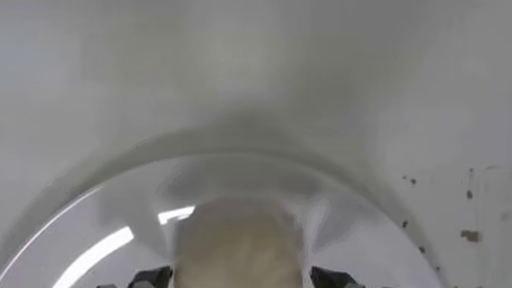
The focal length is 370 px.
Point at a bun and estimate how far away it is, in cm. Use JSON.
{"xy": [237, 252], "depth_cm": 24.0}
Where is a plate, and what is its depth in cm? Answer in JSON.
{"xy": [87, 273], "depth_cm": 23.2}
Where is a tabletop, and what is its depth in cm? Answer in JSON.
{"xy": [468, 237], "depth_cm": 25.8}
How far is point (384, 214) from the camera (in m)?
0.248
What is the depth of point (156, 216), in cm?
23.3
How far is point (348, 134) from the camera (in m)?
0.255
